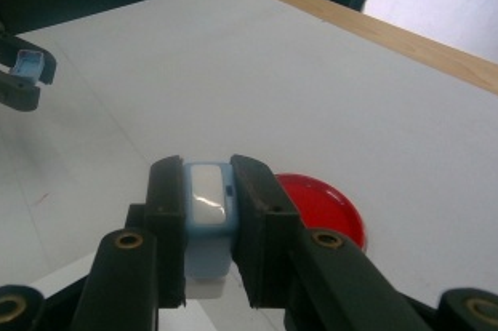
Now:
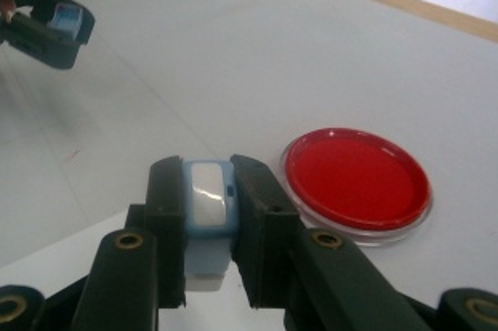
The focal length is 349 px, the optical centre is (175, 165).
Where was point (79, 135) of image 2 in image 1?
[49, 176]
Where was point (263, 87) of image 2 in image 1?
[226, 125]
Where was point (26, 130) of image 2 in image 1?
[0, 171]
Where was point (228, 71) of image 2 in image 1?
[195, 107]
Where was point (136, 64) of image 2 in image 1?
[109, 100]
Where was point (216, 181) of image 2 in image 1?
moved
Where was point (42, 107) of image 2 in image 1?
[16, 147]
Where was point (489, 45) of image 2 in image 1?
[445, 79]
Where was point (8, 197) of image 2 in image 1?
out of view
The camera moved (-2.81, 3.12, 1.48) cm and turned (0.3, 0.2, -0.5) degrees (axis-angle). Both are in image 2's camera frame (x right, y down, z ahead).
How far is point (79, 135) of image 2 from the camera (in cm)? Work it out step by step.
Same point in image 1: (49, 176)
Lens distortion: small
Without the rotation = (49, 176) rotated by (-0.3, -0.2, 0.5) degrees = (48, 177)
Disparity in y = 177 - 135 = 42 px
Pixels from centre = 177 - 165 = 12 px
Depth = (focal length × move down - pixels from centre × move ahead) / disparity = (349 × 3.12 - 12 × 1.48) / 42 = (1088.88 - 17.76) / 42 = 1071.12 / 42 = 25.5 cm
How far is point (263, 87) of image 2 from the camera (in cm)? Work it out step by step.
Same point in image 1: (226, 125)
Lens distortion: small
Without the rotation = (226, 125) rotated by (-0.3, -0.2, 0.5) degrees = (225, 127)
Disparity in y = 127 - 87 = 40 px
Pixels from centre = 127 - 165 = -38 px
Depth = (focal length × move down - pixels from centre × move ahead) / disparity = (349 × 3.12 - (-38) × 1.48) / 40 = (1088.88 - (-56.24)) / 40 = 1145.12 / 40 = 28.6 cm
